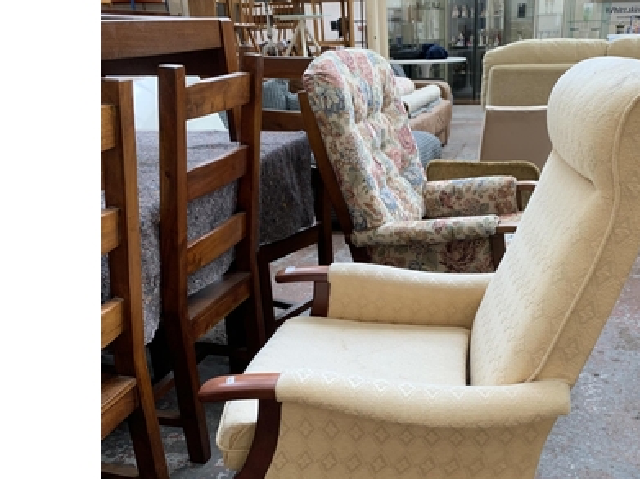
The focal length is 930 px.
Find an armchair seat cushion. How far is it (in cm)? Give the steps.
Location: (344, 363)
Edges: (226, 406), (465, 331)
Size in the image = sqrt((465 - 226)^2 + (406 - 331)^2) = 250 px
Actual size ≈ 52.3 cm
Distance from the camera = focal length * actual size / size in the image = 930 * 52.3 / 250 = 194.6 cm
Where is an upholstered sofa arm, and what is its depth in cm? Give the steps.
Location: (380, 406)
Edges: (203, 399), (570, 402)
Size in the image = sqrt((570 - 203)^2 + (402 - 399)^2) = 367 px
Actual size ≈ 63.0 cm
Distance from the camera = focal length * actual size / size in the image = 930 * 63.0 / 367 = 159.6 cm
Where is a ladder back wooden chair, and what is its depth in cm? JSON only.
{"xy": [128, 311], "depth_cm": 179.2}
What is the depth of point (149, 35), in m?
2.154
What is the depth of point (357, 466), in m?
1.687
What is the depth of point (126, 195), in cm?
170.7
